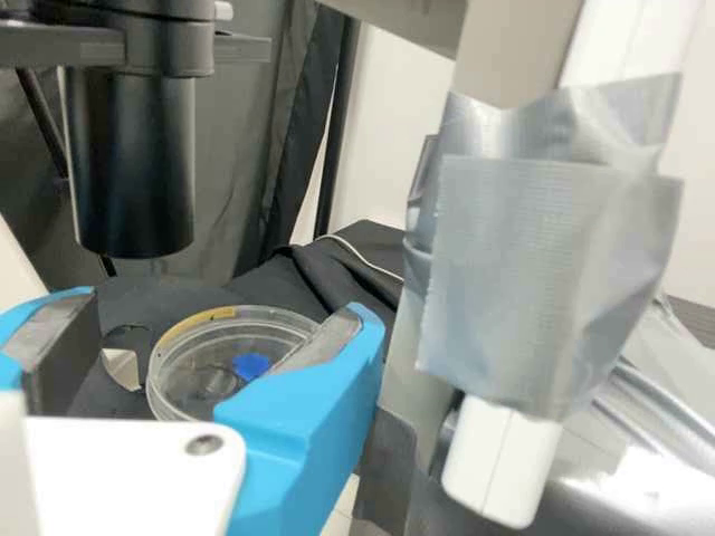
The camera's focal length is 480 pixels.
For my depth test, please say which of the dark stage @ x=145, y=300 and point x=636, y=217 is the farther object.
The dark stage @ x=145, y=300.
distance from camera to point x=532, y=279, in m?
Approximately 0.098 meters.
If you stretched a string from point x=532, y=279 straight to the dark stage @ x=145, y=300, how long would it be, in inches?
Approximately 10.8 inches.
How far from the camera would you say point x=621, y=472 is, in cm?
Approximately 12.1 centimeters.
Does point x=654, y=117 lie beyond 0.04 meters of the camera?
Yes.
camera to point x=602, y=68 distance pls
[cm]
Approximately 9.5 centimeters.
